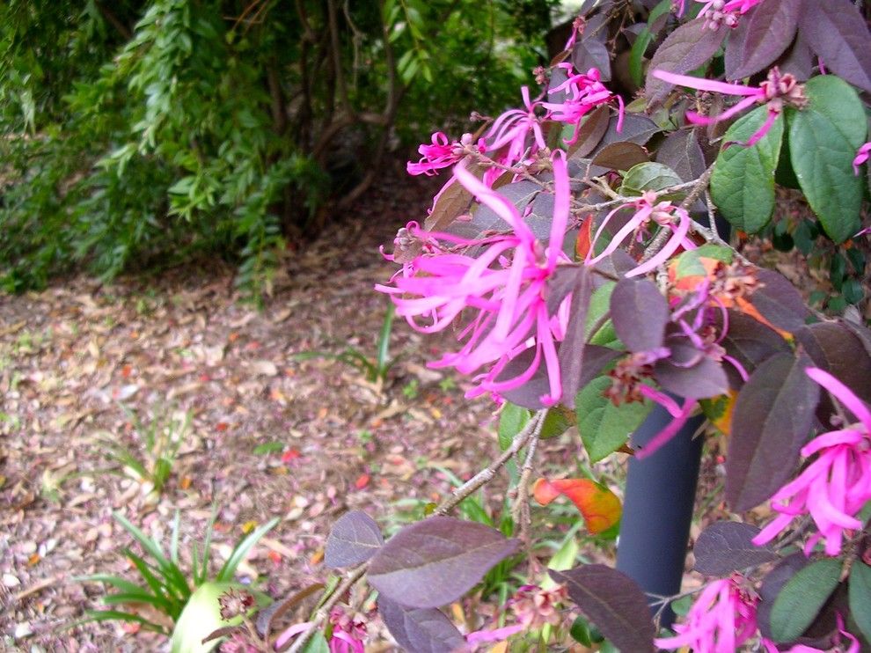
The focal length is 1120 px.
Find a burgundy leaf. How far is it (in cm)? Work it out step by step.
Pixel: (768, 429)
Endpoints: (740, 510), (800, 352)
Size in the image = √((800 - 740)² + (510 - 352)²) = 169 px
Physical size ≈ 3.8 cm
Distance from the camera = focal length × physical size / size in the image = 1120 × 3.8 / 169 = 25.2 cm
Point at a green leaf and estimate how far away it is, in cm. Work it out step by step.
Pixel: (747, 172)
Endpoints: (739, 228), (759, 106)
Size in the image = √((759 - 739)² + (228 - 106)²) = 124 px
Physical size ≈ 3.4 cm
Distance from the camera = focal length × physical size / size in the image = 1120 × 3.4 / 124 = 30.7 cm
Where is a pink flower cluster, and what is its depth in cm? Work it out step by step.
Pixel: (490, 290)
Endpoints: (478, 394), (553, 153)
Size in the image = √((553 - 478)² + (394 - 153)²) = 252 px
Physical size ≈ 5.6 cm
Distance from the camera = focal length × physical size / size in the image = 1120 × 5.6 / 252 = 24.9 cm
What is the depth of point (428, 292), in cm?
24.0
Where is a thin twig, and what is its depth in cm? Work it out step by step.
Pixel: (492, 466)
Endpoints: (434, 516), (546, 414)
Size in the image = √((546 - 434)² + (516 - 414)²) = 151 px
Physical size ≈ 4.1 cm
Distance from the camera = focal length × physical size / size in the image = 1120 × 4.1 / 151 = 30.4 cm
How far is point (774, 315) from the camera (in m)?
0.26
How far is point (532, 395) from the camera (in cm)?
26.4
